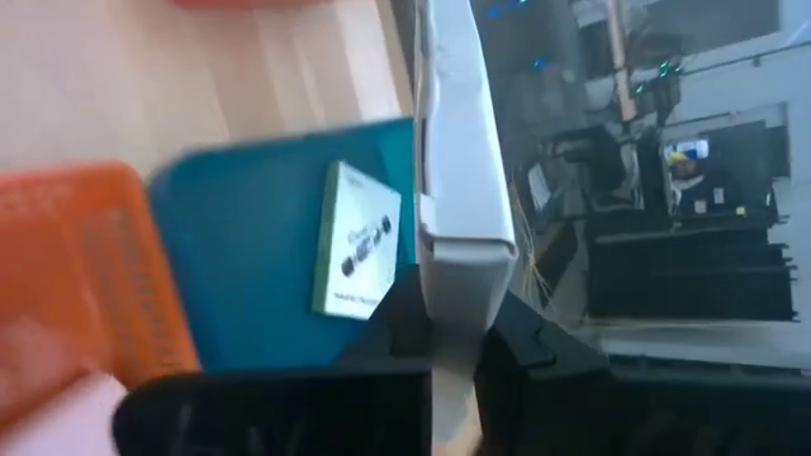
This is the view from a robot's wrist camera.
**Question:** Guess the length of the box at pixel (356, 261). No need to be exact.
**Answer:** It's 124 mm long.

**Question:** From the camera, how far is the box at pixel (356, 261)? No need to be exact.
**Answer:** That's 339 mm.

